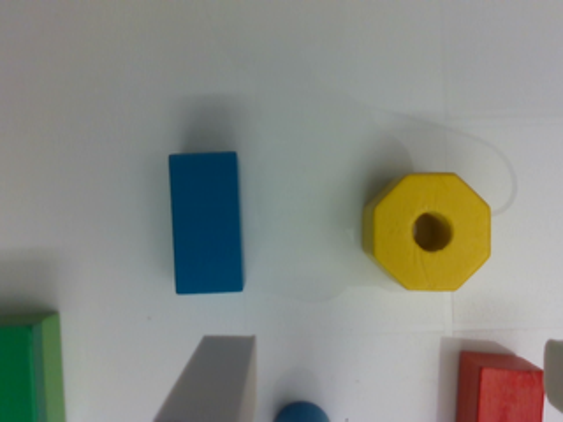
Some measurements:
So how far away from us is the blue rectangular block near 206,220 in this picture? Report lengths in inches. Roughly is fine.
The blue rectangular block near 206,220 sits about 9 in away.

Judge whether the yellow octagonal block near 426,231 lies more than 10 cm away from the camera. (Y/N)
Y

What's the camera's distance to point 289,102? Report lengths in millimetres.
255 mm or so.

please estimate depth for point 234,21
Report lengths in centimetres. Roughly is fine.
About 25 cm from the camera.

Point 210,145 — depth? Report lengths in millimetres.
It's about 255 mm away.

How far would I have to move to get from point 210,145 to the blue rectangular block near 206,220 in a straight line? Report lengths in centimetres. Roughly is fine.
About 4 cm apart.

